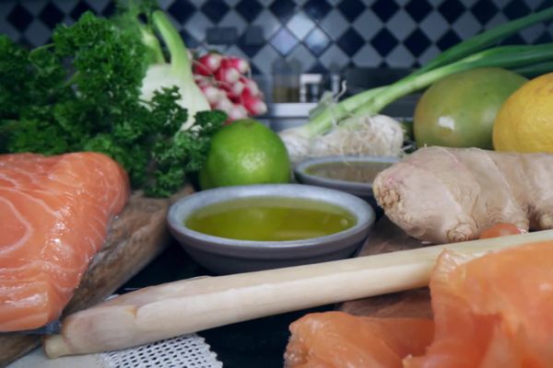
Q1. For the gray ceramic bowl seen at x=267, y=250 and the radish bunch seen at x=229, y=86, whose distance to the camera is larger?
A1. The radish bunch.

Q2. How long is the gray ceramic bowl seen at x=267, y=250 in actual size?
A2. Around 10.8 cm.

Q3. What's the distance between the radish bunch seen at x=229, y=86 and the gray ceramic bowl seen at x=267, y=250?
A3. Around 41.7 cm.

